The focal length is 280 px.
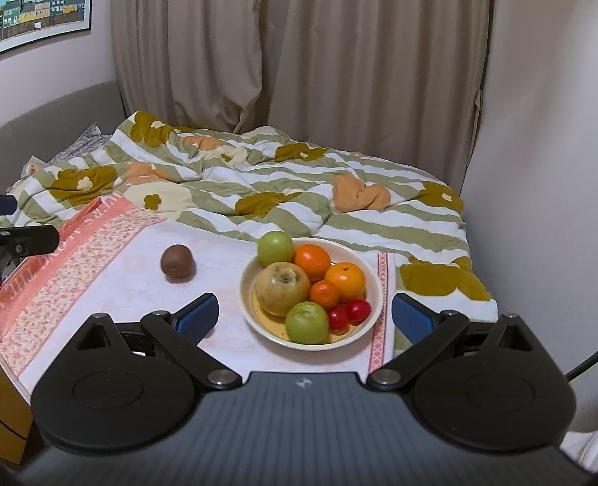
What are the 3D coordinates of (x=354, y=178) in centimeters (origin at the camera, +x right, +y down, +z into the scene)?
(19.2, -19.5, 102.4)

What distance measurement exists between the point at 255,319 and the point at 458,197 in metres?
1.057

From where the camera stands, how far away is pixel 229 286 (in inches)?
15.88

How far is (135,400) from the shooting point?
4.2cm

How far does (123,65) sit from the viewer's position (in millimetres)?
1276

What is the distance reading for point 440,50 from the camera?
3.319 ft

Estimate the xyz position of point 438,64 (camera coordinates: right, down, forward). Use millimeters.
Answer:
(662, -805, 1063)

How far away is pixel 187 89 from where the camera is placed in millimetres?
1322

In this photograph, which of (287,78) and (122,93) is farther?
(122,93)

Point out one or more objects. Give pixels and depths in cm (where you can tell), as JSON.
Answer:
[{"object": "green striped floral quilt", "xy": [283, 186], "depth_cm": 99.7}, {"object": "cream bowl", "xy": [373, 299], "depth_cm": 37.1}, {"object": "white wall", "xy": [541, 149]}, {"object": "yellow pear", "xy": [282, 288], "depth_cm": 33.4}, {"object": "cloth", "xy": [111, 269], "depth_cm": 39.9}, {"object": "brown kiwi", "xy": [177, 261], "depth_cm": 38.8}]

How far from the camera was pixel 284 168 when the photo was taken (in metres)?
1.128

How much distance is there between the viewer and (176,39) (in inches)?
45.48

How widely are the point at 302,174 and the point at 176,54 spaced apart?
1034 millimetres

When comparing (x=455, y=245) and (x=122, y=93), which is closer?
(x=455, y=245)

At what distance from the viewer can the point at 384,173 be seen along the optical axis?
1.175 meters

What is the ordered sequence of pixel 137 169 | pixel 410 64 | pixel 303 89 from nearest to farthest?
pixel 137 169, pixel 410 64, pixel 303 89

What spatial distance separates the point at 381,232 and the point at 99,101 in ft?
5.694

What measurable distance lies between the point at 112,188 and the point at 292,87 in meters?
0.996
